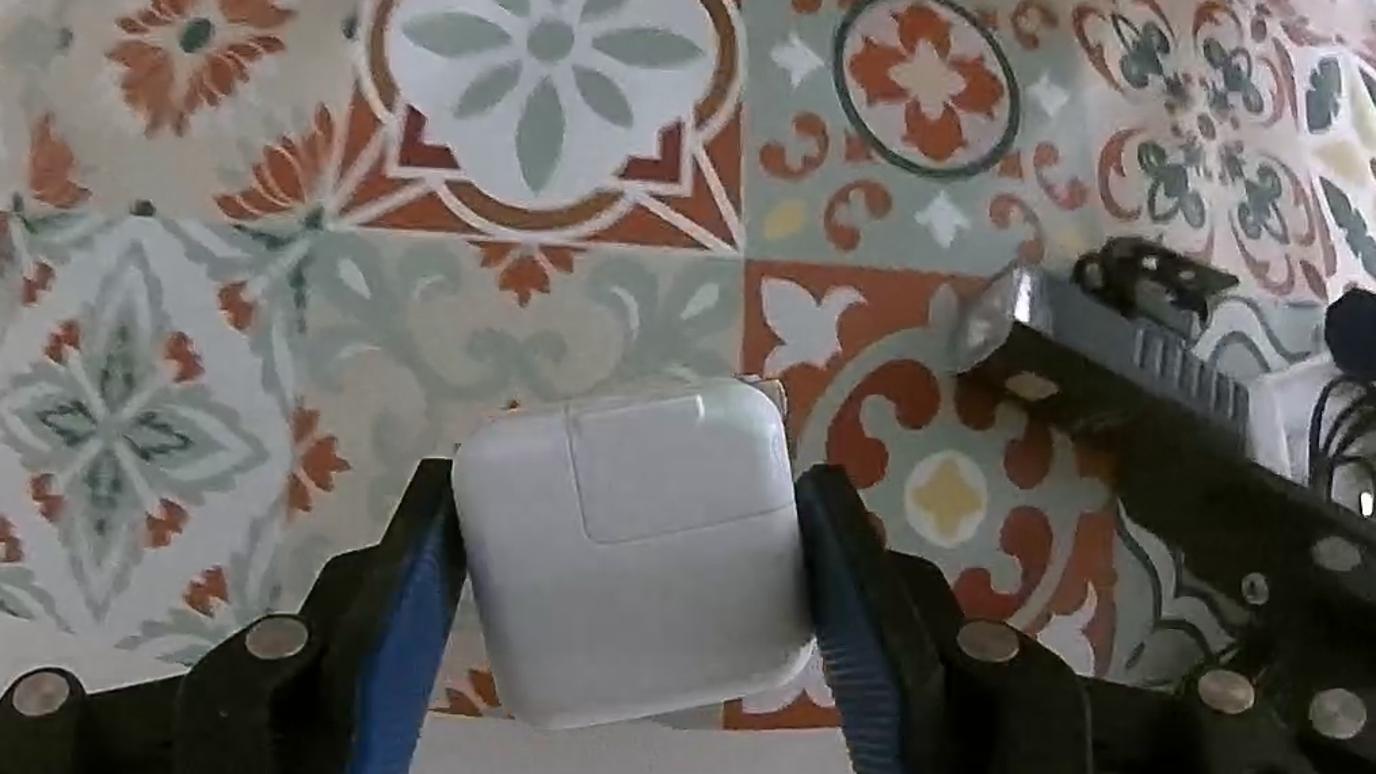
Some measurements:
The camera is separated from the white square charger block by 9.8 cm.
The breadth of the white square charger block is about 4.1 cm.
